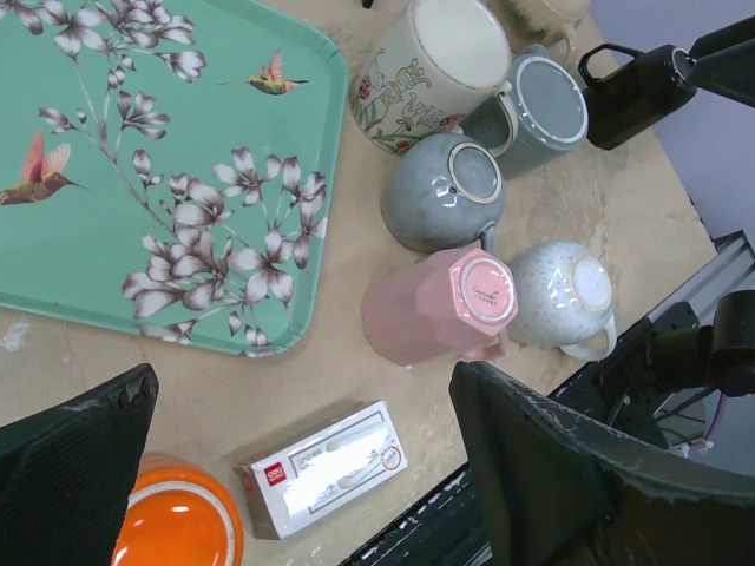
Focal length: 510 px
> need to line the fingers up with the faceted pink mug at [439, 307], which way, left or right?
right
> How far away along the pointing direction is the glossy blue-grey ceramic mug at [446, 191] from the gripper fingertips, in mm? Number only.
240
> Gripper tips nearest to the grey-blue mug at [530, 120] or the tray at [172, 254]?
tray
> How far left or right should I steer the arm to line up with the cream mug at [432, 71], in mm?
78 right
> Tell the distance of the fingers tips to the orange mug at [182, 530]. Give it in mm. Number only.
166
> Estimate how much forward motion is left before the fingertips draw level with the cream mug at [432, 71]. Give it in mm. Number only.
305
> For alignment with the glossy blue-grey ceramic mug at [446, 191], what lateral step should the arm take, in mm?
90 right
